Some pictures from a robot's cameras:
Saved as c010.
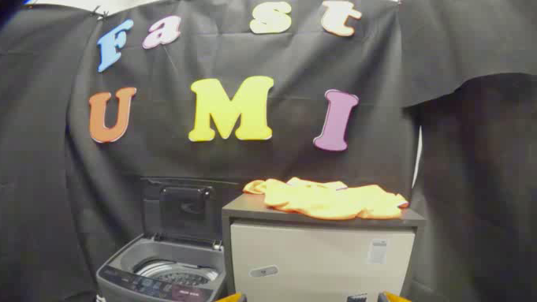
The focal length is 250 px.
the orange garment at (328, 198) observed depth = 19.8 inches.
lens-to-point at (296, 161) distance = 42.3 inches.
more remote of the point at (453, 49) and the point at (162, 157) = The point at (162, 157).
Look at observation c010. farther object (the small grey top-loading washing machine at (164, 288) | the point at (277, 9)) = The point at (277, 9).
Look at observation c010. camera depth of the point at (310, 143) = 42.1 inches.
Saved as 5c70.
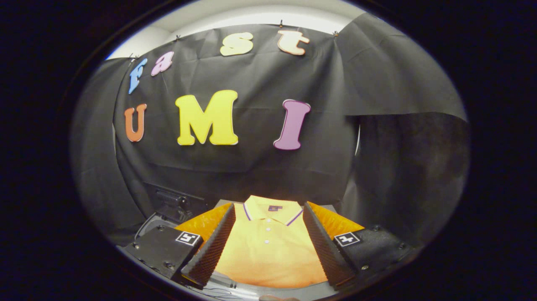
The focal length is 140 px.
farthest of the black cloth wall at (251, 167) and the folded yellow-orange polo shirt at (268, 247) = The black cloth wall.
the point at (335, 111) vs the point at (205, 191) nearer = The point at (335, 111).
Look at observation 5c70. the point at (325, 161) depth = 26.5 inches.
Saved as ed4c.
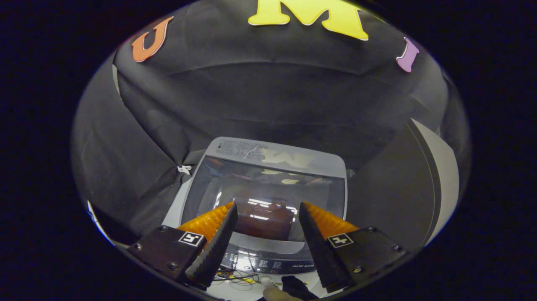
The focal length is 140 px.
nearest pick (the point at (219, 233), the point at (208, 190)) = The point at (219, 233).
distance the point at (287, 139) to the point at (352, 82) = 19.4 inches.
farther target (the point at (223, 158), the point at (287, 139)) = The point at (287, 139).
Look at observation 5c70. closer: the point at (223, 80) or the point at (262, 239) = The point at (262, 239).
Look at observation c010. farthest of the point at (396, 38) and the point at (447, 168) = The point at (396, 38).
